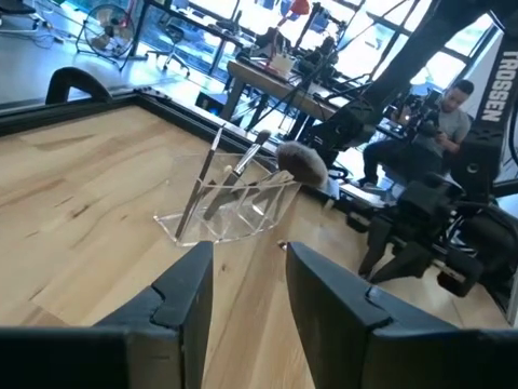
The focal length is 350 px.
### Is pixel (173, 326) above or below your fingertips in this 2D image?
Below.

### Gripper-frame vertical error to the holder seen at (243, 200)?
9.0 cm down.

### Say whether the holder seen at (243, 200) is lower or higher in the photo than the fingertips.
Higher.

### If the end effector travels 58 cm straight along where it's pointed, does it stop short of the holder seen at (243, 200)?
No.

